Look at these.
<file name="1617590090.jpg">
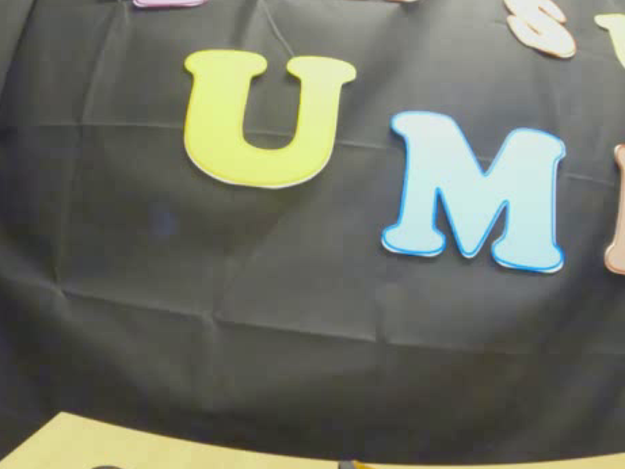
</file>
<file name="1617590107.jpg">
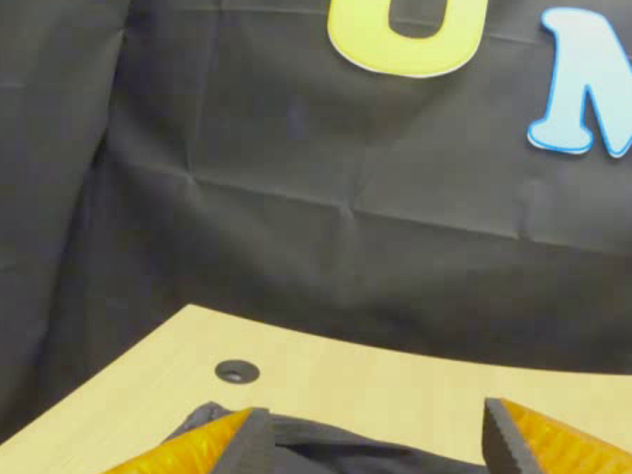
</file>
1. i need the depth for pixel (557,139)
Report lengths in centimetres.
The range from the camera to pixel (557,139) is 71.1 cm.
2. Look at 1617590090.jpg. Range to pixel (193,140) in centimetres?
The z-distance from the camera to pixel (193,140) is 87.4 cm.
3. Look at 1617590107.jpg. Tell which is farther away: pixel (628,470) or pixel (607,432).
Between pixel (628,470) and pixel (607,432), the greater distance from the camera belongs to pixel (607,432).
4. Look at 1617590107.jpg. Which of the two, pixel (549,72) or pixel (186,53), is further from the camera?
Of pixel (549,72) and pixel (186,53), the more remote from the camera is pixel (186,53).
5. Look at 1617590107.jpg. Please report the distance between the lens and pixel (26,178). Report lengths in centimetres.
The estimated depth of pixel (26,178) from the camera is 91.4 cm.
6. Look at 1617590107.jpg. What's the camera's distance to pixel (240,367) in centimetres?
The camera sees pixel (240,367) at a depth of 62.2 cm.
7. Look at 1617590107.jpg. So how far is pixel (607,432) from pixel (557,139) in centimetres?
distance from pixel (607,432) to pixel (557,139) is roughly 57.1 cm
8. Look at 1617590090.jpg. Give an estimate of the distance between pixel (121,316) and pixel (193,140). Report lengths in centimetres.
As the crow flies, pixel (121,316) to pixel (193,140) is 45.9 cm.
